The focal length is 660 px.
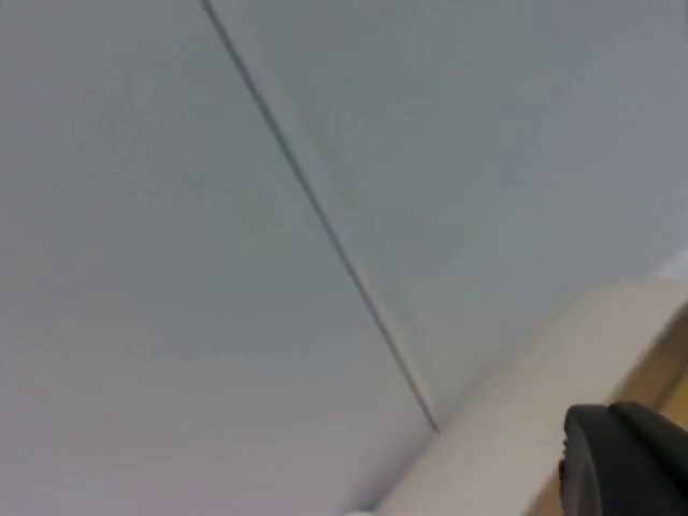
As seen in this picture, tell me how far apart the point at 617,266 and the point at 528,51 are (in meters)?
0.303

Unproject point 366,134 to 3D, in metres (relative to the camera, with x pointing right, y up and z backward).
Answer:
(0.013, 0.102, -0.499)

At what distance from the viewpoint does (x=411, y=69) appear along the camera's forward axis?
0.492 metres

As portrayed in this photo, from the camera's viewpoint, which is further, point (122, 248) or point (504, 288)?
point (504, 288)

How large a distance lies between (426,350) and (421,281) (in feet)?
0.271

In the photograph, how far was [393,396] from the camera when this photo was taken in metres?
0.650

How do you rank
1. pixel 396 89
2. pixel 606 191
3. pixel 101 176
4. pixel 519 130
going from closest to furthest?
pixel 101 176 → pixel 396 89 → pixel 519 130 → pixel 606 191

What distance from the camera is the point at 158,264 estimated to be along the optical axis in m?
0.464

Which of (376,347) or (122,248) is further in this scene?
(376,347)

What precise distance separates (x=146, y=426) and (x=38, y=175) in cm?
22.1

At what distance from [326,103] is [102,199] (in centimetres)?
16.6

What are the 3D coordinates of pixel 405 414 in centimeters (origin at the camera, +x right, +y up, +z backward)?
(5.8, -14.7, -67.1)

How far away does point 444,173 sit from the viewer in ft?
1.820

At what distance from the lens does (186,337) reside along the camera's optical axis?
0.503m

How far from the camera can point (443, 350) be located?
655 mm

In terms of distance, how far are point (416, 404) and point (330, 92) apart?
1.128ft

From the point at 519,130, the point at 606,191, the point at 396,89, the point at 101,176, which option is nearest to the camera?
the point at 101,176

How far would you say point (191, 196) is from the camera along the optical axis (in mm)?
453

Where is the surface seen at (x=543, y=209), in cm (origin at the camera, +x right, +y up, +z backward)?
(18.7, 5.8, -63.5)

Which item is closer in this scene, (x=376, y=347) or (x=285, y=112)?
(x=285, y=112)

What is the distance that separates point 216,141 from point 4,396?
0.226 m

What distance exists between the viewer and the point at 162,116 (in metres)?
0.418

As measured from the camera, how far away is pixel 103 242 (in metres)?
0.437
